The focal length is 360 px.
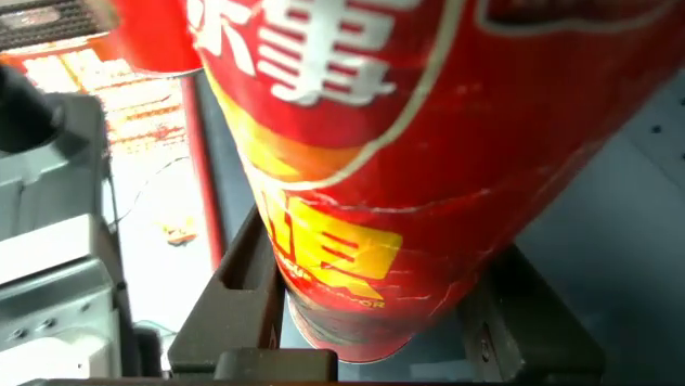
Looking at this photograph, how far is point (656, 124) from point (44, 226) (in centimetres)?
55.6

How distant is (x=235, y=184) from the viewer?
248 mm

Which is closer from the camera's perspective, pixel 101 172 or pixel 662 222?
pixel 662 222

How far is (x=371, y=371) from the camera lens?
0.617 ft

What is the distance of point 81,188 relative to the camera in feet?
1.31

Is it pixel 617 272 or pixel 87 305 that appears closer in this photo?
pixel 617 272

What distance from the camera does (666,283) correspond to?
213mm

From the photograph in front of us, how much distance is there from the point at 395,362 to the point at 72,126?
1.559 ft

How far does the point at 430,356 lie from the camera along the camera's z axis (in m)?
0.20

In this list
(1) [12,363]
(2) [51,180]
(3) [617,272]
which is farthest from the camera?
(2) [51,180]

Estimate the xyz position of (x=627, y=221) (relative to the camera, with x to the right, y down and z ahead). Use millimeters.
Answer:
(187, 19, 231)

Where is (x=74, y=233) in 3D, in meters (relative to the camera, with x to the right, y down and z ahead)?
(-0.282, 0.043, 0.368)

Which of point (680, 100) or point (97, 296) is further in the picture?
point (97, 296)

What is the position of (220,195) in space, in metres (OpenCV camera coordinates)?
(-0.084, 0.002, 0.243)

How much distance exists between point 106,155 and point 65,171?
49 mm

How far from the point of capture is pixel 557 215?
0.24 metres

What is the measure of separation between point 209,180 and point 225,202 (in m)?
0.02

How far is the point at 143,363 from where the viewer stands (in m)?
0.38

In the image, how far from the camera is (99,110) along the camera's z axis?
467 millimetres

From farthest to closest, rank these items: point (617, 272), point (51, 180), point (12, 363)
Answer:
point (51, 180)
point (12, 363)
point (617, 272)

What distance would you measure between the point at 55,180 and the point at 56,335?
0.18 meters

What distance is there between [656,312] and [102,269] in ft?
1.52

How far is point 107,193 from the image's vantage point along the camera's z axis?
1.373ft
